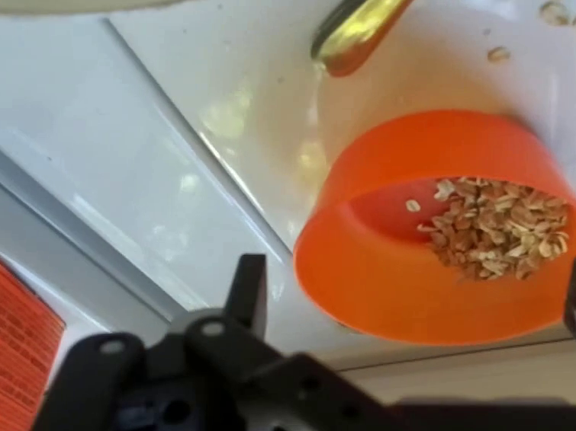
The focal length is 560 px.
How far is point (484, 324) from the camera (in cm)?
25.8
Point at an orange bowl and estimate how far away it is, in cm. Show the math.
Pixel: (371, 273)
Opposite edges: (369, 332), (535, 136)
Apparent size = sqrt((535 - 369)**2 + (332 - 136)**2) = 257 px
Actual size ~ 11.4 cm
Depth = focal length * actual size / apparent size = 560 * 11.4 / 257 = 24.8 cm
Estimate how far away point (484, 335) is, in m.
0.256
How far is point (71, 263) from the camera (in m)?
0.363
